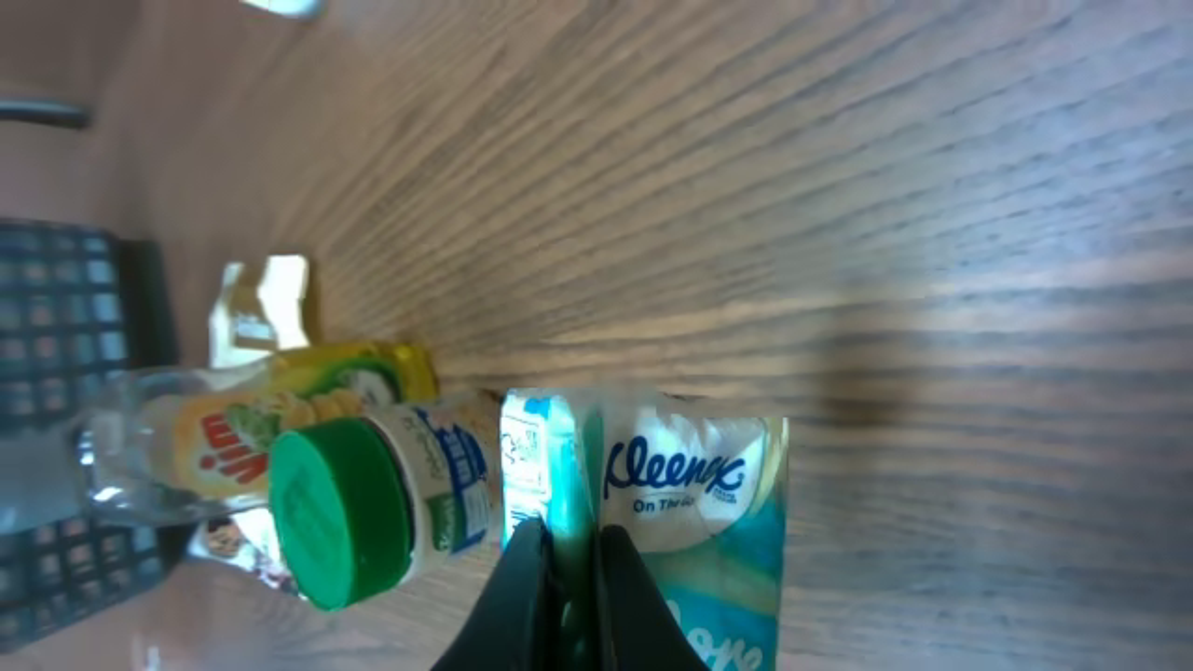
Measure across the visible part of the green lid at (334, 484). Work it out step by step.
True span ~ 6.1 cm
Edges: (319, 423), (363, 597)
Span in the image = sqrt((363 - 319)**2 + (597 - 423)**2) = 179 px
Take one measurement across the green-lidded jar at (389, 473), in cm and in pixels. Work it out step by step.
True span ~ 6.1 cm
Edges: (373, 411), (417, 573)
Span in the image = sqrt((417 - 373)**2 + (573 - 411)**2) = 168 px
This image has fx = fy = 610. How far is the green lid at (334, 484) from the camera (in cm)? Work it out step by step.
Depth = focal length * true span / span in the image = 610 * 6.1 / 179 = 20.8 cm
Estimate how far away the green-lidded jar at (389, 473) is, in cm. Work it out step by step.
Depth = focal length * true span / span in the image = 610 * 6.1 / 168 = 22.1 cm
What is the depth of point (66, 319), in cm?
52.5
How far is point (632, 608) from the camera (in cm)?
6.6
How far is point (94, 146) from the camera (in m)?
0.80
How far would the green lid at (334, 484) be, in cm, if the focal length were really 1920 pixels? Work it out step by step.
Depth = focal length * true span / span in the image = 1920 * 6.1 / 179 = 65.4 cm
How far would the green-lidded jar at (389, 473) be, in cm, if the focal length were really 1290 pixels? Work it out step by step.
Depth = focal length * true span / span in the image = 1290 * 6.1 / 168 = 46.8 cm
